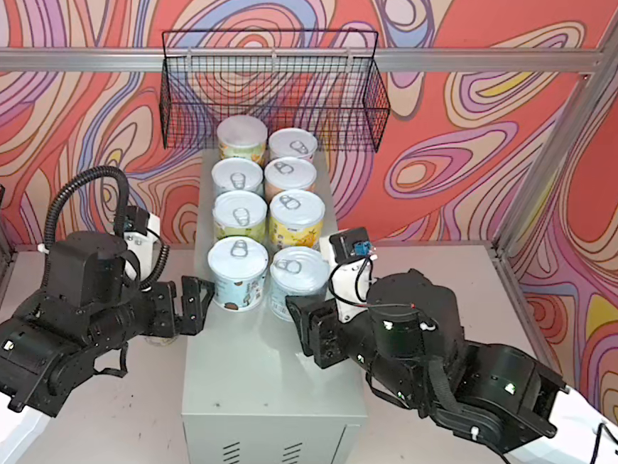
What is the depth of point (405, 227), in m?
1.26
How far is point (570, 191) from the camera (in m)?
1.06
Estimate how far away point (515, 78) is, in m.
0.98
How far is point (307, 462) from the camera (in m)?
0.69
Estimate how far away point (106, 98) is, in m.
1.00
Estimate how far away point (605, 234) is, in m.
0.94
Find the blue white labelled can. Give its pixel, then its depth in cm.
(229, 173), 76.0 cm
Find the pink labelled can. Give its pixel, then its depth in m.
(284, 142), 0.811 m
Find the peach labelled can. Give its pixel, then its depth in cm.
(281, 173), 76.3 cm
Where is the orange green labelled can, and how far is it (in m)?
(240, 136), 0.786 m
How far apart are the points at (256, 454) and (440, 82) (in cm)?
78.1
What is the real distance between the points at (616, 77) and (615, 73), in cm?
0.8
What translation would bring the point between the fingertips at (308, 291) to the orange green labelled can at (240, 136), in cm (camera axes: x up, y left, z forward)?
23.5, 8.2, 14.4
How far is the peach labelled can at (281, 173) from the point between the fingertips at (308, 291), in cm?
21.3
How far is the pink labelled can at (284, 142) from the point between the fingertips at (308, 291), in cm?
28.9
